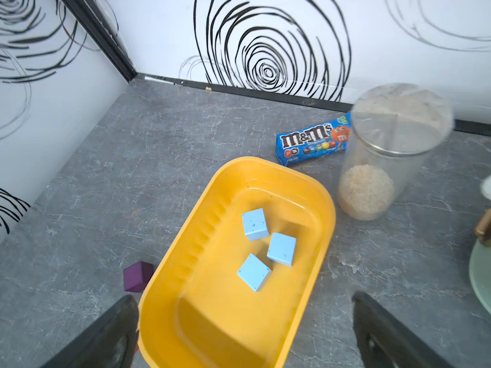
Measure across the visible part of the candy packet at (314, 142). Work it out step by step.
Real span ≈ 5.1 cm
Edges: (310, 127), (319, 156)
Span in the image = √((319 − 310)² + (156 − 127)²) = 30 px
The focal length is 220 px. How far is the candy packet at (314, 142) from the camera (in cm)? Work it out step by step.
Distance = focal length × real span ÷ span in the image = 220 × 5.1 ÷ 30 = 37.4 cm
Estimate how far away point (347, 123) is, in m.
0.350
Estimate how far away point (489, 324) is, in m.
0.219
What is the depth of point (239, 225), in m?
0.329
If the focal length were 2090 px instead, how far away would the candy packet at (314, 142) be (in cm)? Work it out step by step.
Distance = focal length × real span ÷ span in the image = 2090 × 5.1 ÷ 30 = 355.3 cm
